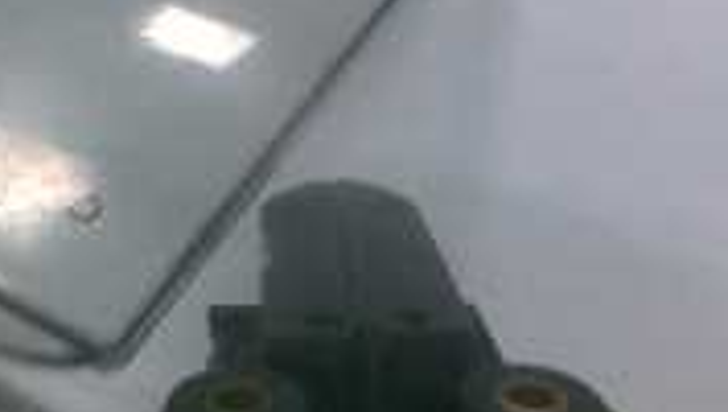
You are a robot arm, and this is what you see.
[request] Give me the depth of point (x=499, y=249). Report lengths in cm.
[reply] 12.7 cm
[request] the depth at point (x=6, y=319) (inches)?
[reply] 3.1 in
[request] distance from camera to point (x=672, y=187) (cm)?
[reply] 13.2 cm
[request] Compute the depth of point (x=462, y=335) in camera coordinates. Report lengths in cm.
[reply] 7.8 cm
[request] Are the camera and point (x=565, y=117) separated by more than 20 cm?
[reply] no
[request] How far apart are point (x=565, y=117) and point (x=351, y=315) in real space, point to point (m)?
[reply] 0.068 m
